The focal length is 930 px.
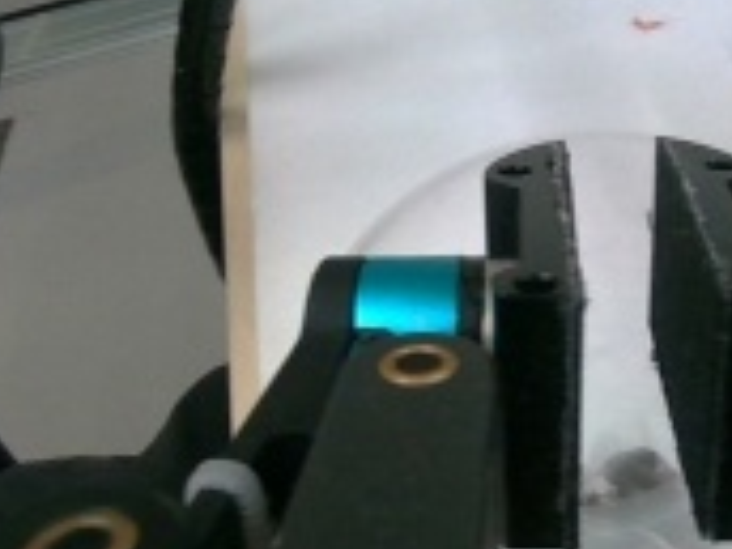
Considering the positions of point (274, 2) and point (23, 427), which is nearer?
point (274, 2)

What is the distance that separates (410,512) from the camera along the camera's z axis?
2.38 inches

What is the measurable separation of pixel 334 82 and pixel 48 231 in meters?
1.200

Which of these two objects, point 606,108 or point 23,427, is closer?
point 606,108

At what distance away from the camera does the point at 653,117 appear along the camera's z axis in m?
0.284

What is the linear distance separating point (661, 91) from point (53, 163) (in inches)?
56.20

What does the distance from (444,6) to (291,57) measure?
0.062 meters

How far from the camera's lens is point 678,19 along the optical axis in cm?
31.5

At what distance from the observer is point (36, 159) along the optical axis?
5.275 ft

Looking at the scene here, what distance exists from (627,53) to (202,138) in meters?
0.165

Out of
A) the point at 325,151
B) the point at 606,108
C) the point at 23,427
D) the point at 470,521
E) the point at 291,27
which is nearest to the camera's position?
the point at 470,521

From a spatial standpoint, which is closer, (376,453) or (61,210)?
(376,453)

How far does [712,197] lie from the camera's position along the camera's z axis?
0.100 metres

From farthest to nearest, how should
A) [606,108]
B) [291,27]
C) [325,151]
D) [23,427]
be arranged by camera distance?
[23,427]
[291,27]
[325,151]
[606,108]

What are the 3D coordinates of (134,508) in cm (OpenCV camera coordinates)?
(-1.5, 1.6, 6.5)

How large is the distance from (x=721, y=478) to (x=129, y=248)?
1345 mm

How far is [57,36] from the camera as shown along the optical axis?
1.884 meters

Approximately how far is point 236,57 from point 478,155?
13.0cm

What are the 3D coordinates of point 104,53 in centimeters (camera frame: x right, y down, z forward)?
(-46.5, -40.4, 179.7)

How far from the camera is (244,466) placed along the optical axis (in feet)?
0.257

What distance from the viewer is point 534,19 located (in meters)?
0.340

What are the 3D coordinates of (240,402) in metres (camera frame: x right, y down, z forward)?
(-0.032, 0.034, 0.260)

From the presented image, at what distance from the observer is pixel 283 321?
27.2cm
